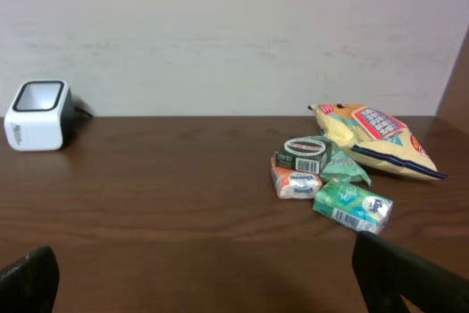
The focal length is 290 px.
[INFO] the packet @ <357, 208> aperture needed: 1.9 in
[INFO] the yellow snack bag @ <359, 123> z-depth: 18.9 in
